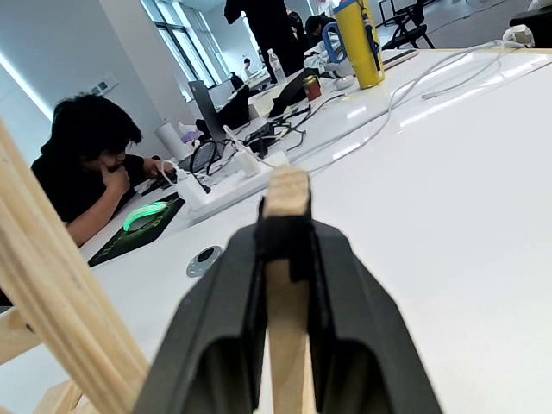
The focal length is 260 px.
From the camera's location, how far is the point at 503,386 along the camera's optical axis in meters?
0.13

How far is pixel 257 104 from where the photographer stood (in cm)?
121.2

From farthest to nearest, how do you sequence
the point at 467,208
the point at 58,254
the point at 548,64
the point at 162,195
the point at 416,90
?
the point at 162,195 → the point at 416,90 → the point at 548,64 → the point at 467,208 → the point at 58,254

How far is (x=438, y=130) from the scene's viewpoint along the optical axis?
1.185 ft

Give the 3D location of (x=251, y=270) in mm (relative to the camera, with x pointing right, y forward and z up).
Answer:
(-7, 67, -13)

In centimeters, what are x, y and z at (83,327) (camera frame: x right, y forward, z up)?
(-10.0, 13.3, -5.5)

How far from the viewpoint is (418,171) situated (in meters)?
0.31

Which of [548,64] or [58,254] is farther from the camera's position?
[548,64]

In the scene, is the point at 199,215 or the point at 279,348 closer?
the point at 279,348

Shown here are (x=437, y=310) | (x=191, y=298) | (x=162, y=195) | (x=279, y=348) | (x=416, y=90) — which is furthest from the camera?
(x=162, y=195)

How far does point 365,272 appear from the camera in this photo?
0.233ft

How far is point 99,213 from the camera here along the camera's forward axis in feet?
2.89

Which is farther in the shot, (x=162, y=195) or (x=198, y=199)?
(x=162, y=195)

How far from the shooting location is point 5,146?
12.0cm

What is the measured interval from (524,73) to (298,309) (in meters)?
0.51

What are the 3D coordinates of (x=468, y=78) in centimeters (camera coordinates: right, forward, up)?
(32.1, 44.3, 23.9)

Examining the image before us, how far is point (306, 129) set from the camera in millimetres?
682

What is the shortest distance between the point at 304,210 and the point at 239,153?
0.45 meters

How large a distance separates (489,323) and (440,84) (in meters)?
0.49

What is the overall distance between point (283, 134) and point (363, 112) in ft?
0.77

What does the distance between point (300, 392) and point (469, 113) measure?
0.41m

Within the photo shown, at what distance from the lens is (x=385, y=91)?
61.5cm

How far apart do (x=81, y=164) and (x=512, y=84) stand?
3.822ft
